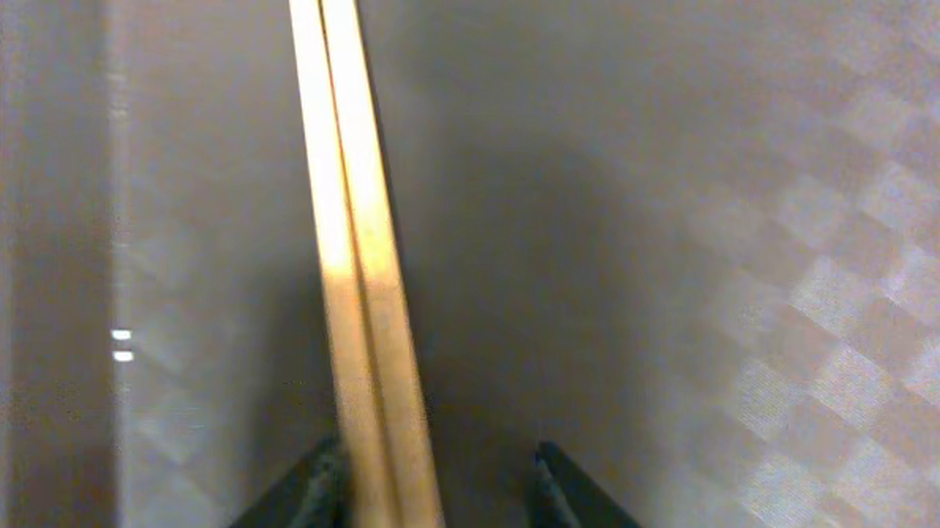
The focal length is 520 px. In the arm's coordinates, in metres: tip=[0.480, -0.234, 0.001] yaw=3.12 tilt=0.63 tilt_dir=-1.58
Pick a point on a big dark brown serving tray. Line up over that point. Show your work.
Big dark brown serving tray: at (689, 237)
Spot straight below the gripper: (433, 465)
Gap right in the picture ≈ 0.052 m
Gap up in the picture ≈ 0.044 m
Picture right, in the arm's axes = (cos(yaw), sin(yaw)) = (cos(3.12), sin(3.12)) = (-1.000, 0.022)
Picture up, in the arm's axes = (-sin(yaw), cos(yaw)) = (-0.022, -1.000)
Move = gap right · picture right + gap up · picture up = 0.052 · (-1.000, 0.022) + 0.044 · (-0.022, -1.000) = (-0.053, -0.043) m
Target = tip + move = (0.480, -0.234) + (-0.053, -0.043) = (0.427, -0.277) m
Length of the move = √((-0.053)² + (-0.043)²) = 0.068 m
Lined up before the move (within 0.02 m)? 0.068 ≥ 0.02, so no
